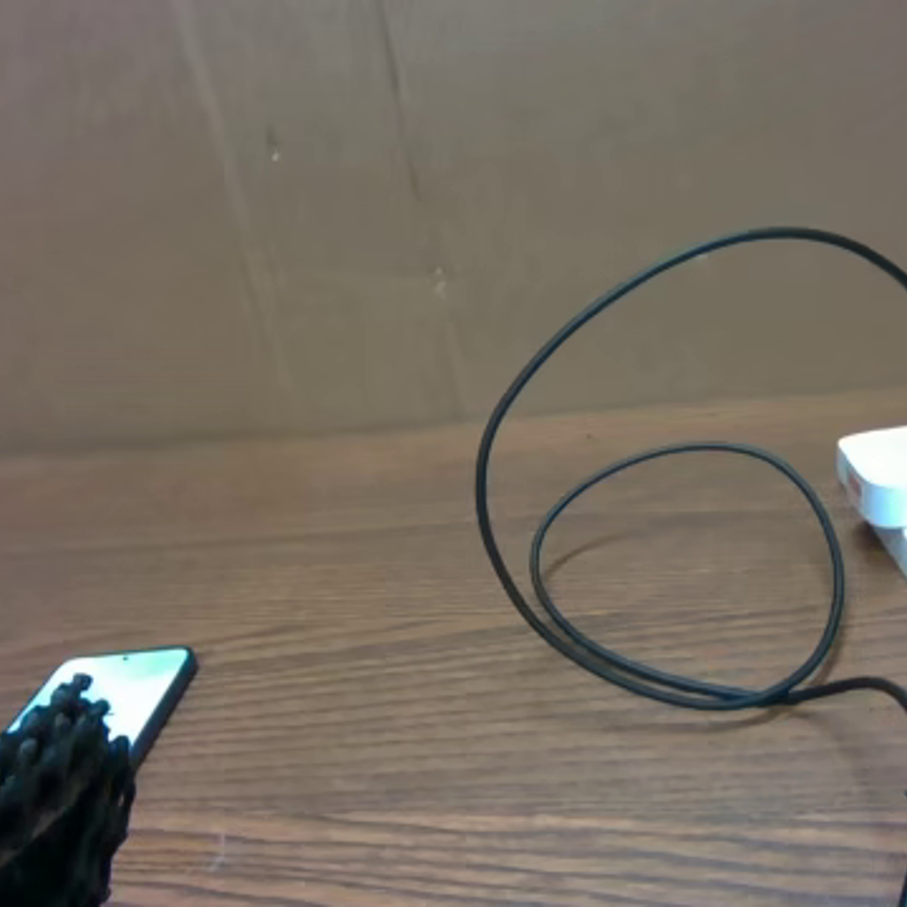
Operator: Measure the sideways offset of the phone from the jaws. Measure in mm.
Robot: left by 198 millimetres
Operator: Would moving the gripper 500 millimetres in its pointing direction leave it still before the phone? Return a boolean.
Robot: false
